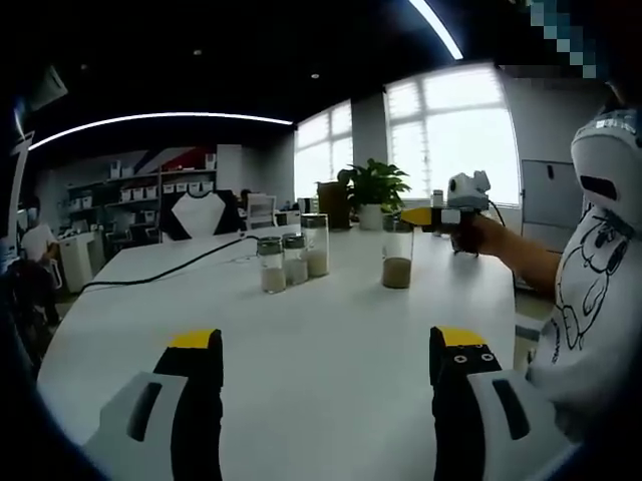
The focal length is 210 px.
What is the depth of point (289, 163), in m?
4.577
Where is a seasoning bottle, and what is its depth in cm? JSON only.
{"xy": [397, 230], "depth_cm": 33.0}
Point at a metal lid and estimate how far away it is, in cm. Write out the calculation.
Position in the image: (268, 246)
Edges: (257, 246), (282, 246)
Span in the image = 282 − 257 = 25 px
True span ≈ 4.2 cm
Distance from the camera = focal length × true span ÷ span in the image = 210 × 4.2 ÷ 25 = 35.3 cm
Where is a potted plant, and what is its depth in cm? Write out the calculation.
Position in the image: (375, 184)
Edges: (351, 204), (402, 181)
Span in the image = √((402 − 351)² + (204 − 181)²) = 56 px
True span ≈ 28.8 cm
Distance from the camera = focal length × true span ÷ span in the image = 210 × 28.8 ÷ 56 = 108.0 cm
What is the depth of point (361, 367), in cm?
16.8
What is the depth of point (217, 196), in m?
1.102
